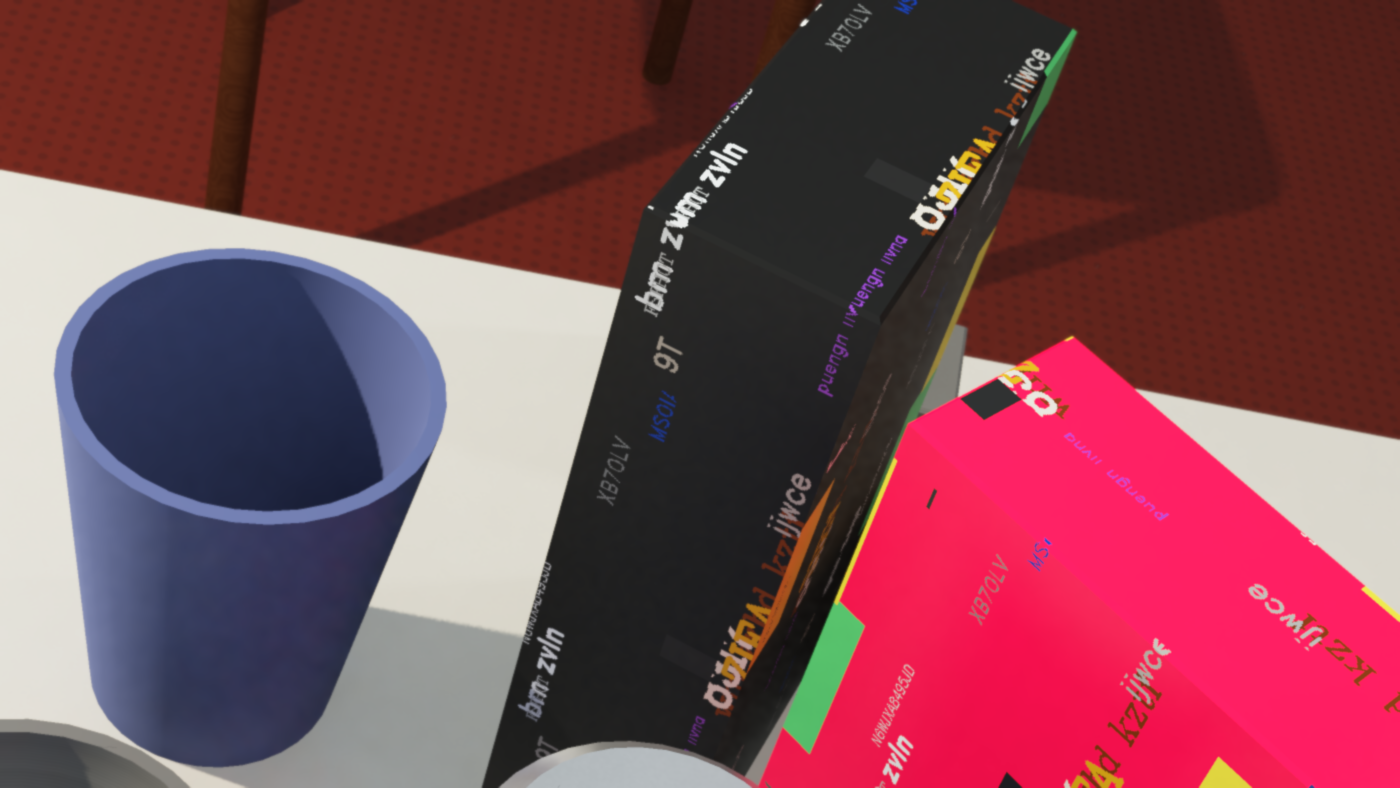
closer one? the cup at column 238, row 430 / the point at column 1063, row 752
Pretty sure it's the point at column 1063, row 752.
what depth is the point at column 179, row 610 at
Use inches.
The depth is 17.1 inches.
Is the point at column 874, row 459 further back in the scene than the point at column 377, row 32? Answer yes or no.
No
